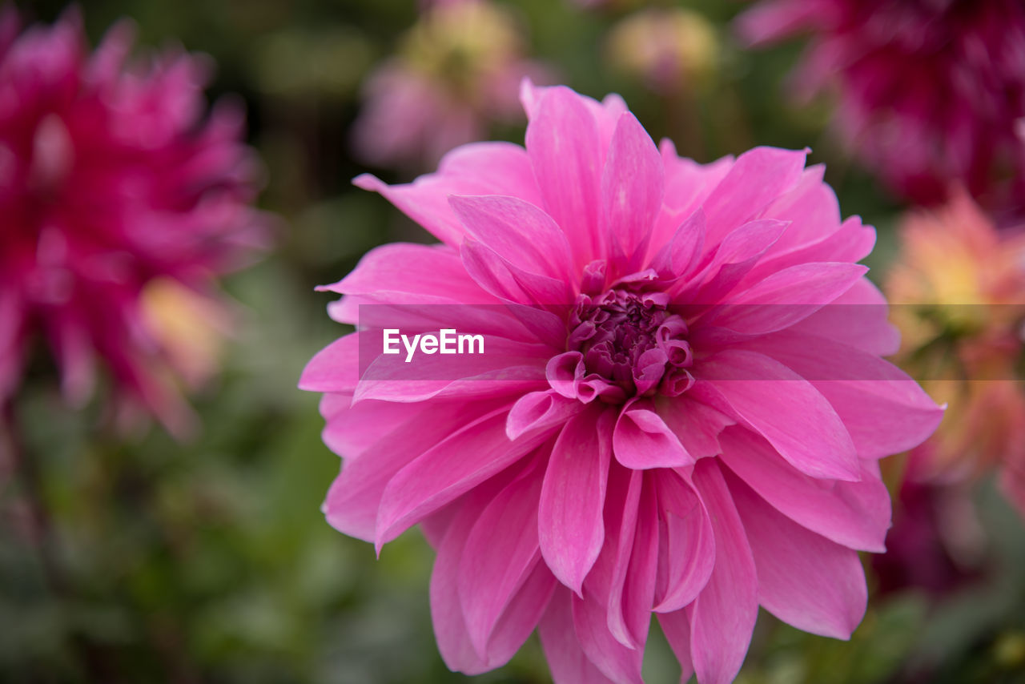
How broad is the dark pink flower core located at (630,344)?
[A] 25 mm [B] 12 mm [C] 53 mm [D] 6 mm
A
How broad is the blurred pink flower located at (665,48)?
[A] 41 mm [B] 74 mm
A
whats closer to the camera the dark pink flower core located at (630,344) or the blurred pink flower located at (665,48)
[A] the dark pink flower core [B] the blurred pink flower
A
